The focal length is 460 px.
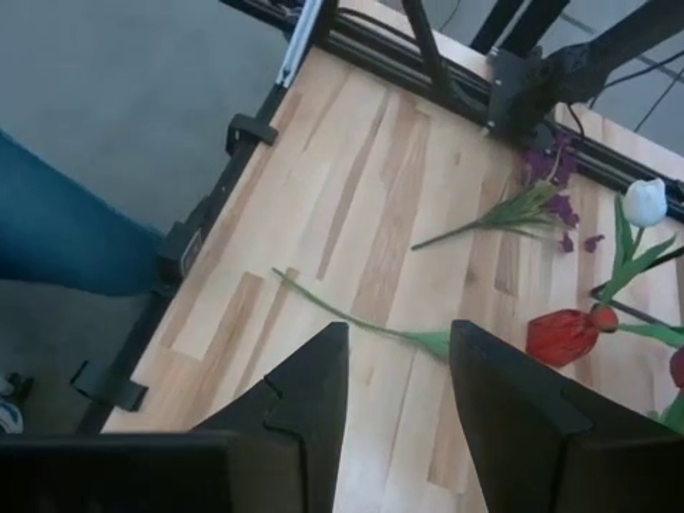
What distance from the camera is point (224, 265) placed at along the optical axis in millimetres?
525

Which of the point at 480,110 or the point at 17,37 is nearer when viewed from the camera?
the point at 480,110

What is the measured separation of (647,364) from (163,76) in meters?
1.695

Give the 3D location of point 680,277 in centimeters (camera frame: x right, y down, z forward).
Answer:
(39.8, 2.4, 52.7)

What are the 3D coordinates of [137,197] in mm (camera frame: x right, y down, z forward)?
(-631, -183, 1448)

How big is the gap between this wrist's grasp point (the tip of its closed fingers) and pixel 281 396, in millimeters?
46

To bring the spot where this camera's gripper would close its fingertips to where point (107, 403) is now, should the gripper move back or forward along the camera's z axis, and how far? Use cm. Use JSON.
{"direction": "forward", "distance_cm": 32.2}

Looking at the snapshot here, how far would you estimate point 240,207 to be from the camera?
0.564 metres

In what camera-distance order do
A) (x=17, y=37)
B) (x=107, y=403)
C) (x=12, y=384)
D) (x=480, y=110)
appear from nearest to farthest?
(x=107, y=403)
(x=480, y=110)
(x=12, y=384)
(x=17, y=37)

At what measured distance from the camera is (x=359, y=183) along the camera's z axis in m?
0.632

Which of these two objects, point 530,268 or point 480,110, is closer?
point 530,268

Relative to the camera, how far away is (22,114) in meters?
1.470

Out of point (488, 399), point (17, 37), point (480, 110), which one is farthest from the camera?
point (17, 37)

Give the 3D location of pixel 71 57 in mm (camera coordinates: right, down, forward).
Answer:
(-925, -682, 1607)

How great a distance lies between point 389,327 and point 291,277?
0.130 m

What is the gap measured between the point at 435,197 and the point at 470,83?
0.809ft

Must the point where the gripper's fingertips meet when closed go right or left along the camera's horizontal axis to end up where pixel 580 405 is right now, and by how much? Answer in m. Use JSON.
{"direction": "right", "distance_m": 0.020}

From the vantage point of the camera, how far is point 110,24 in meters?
1.712

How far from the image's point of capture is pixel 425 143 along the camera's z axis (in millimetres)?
700

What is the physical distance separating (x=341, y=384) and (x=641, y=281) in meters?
0.777

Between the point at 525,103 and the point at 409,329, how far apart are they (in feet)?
1.377

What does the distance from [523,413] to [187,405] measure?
1.442ft

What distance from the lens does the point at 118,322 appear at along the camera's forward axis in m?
1.275

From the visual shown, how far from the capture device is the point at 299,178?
0.607 m

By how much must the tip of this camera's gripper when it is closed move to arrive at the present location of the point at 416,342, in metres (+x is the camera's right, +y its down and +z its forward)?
(0.076, 0.084, 0.442)

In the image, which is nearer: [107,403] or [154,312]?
[107,403]

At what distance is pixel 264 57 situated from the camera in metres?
1.851
